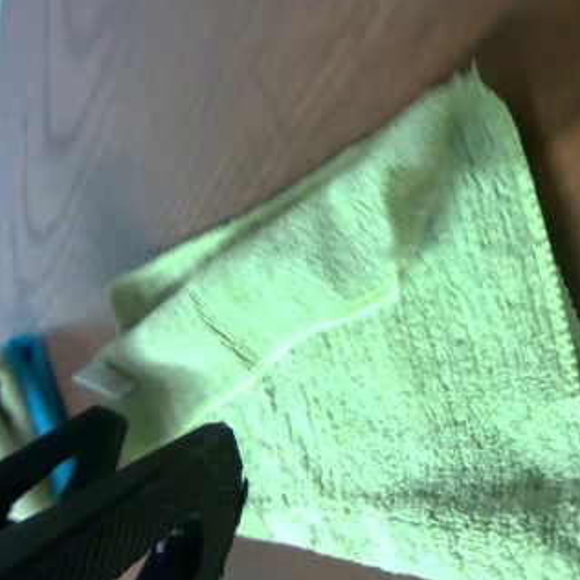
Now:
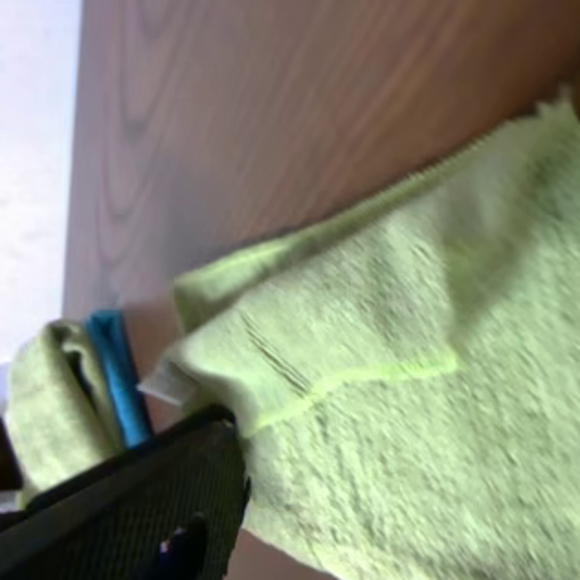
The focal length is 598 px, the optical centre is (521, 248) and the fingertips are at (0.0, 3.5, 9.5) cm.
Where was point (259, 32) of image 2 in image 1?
[197, 37]
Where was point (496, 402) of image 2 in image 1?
[429, 336]
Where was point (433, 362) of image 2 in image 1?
[376, 296]
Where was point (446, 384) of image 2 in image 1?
[386, 329]
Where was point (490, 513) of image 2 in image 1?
[429, 436]
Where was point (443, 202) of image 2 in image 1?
[378, 160]
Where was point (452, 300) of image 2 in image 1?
[391, 236]
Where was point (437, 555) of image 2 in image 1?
[384, 488]
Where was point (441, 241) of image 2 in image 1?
[378, 191]
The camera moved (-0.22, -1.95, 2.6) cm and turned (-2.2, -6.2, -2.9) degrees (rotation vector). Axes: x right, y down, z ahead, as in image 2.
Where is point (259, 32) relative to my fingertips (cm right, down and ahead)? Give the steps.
Same point in image 1: (197, 37)
Lens distortion: small
With the camera's turn undone = (197, 37) rotated by (2.2, 6.2, 2.9) degrees = (283, 8)
Parallax in x = 283 - 259 = 24 px
Pixels from centre = 283 - 521 = -238 px
Depth = (focal length * move right - pixels from centre * move ahead) / parallax = (598 * (-0.22) - (-238) * 2.6) / 24 = (-131.56 - (-618.8)) / 24 = 487.24 / 24 = 20.3 cm
Right of the camera = (x - centre x) * depth / focal length = (259 - 521) * 20.3 / 598 = -8.9 cm
Down from the camera = (y - centre y) * depth / focal length = (32 - 248) * 20.3 / 598 = -7.3 cm
From the fingertips = (right, down, depth) - fingertips = (-8.9, -7.3, 20.3) - (0.0, 3.5, 9.5) = (-8.9, -10.8, 10.8) cm
Would the fingertips close on that exact spot? no
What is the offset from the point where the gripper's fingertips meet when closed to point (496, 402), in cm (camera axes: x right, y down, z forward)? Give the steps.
Same point in image 1: (429, 336)
Lens distortion: small
With the camera's turn undone = (429, 336) rotated by (2.2, 6.2, 2.9) degrees = (491, 309)
Parallax in y = 309 - 402 = -93 px
Pixels from centre = 309 - 248 = 61 px
Depth = (focal length * move down - pixels from centre * move ahead) / parallax = (598 * (-1.95) - 61 * 2.6) / (-93) = (-1166.1 - 158.6) / (-93) = -1324.7 / (-93) = 14.2 cm
Right of the camera = (x - centre x) * depth / focal length = (496 - 521) * 14.2 / 598 = -0.6 cm
Down from the camera = (y - centre y) * depth / focal length = (402 - 248) * 14.2 / 598 = 3.7 cm
From the fingertips = (right, down, depth) - fingertips = (-0.6, 3.7, 14.2) - (0.0, 3.5, 9.5) = (-0.6, 0.2, 4.7) cm
Would the fingertips close on that exact spot? no
